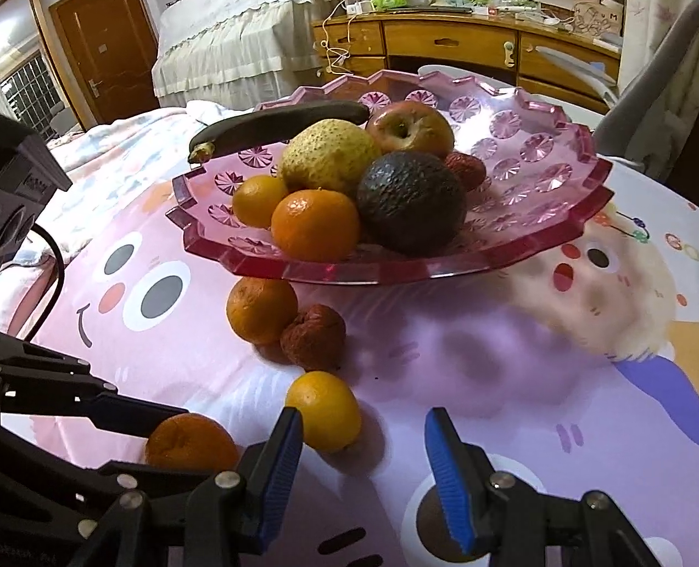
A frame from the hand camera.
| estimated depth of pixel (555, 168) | 17.7cm |
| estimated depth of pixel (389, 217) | 15.4cm |
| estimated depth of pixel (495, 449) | 12.4cm |
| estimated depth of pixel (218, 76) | 146.1cm |
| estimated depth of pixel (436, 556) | 9.9cm |
